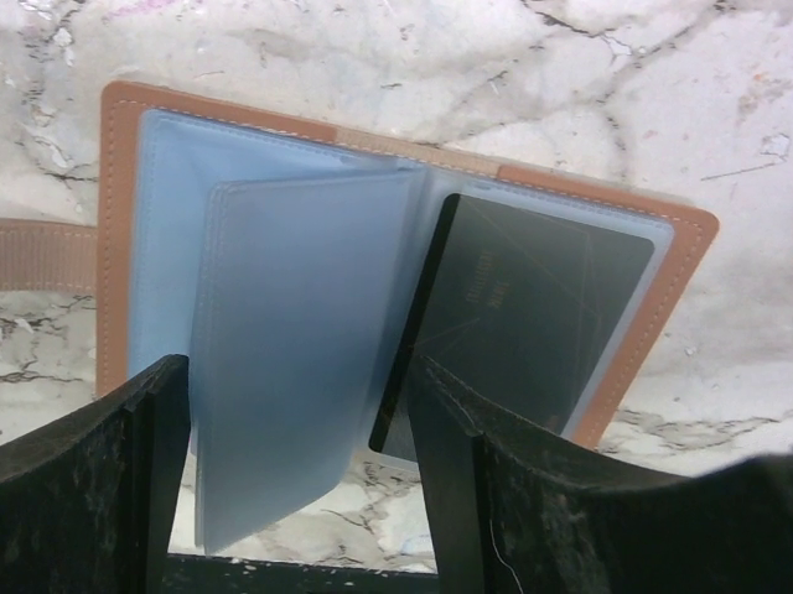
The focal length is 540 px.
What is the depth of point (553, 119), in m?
0.13
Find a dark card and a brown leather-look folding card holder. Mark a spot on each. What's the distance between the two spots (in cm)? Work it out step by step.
Dark card: pixel (532, 275), depth ≈ 14.6 cm
Brown leather-look folding card holder: pixel (283, 222), depth ≈ 13.1 cm
Gap in the image plane ≈ 6.8 cm
Depth gap = 14.6 - 13.1 = 1.5 cm
Straight-line distance = √(gap in the image plane² + depth gap²) = √(6.8² + 1.5²) = 7.0 cm
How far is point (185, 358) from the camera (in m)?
0.14
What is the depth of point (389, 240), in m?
0.14
